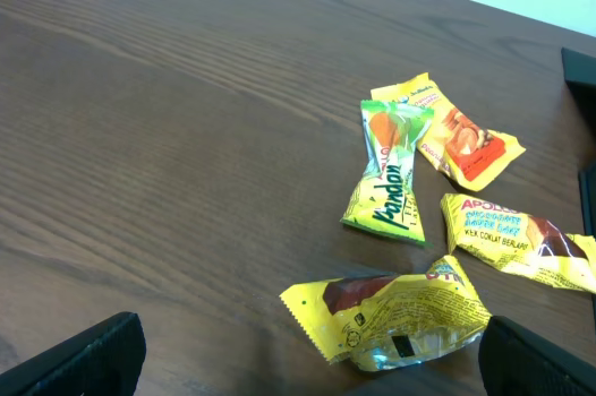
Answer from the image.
To reach the yellow snack packet seen at [389, 321], the hand has to go right.
Moving straight along its axis, the tool tip reaches the level of the yellow snack packet seen at [389, 321] after 67 millimeters.
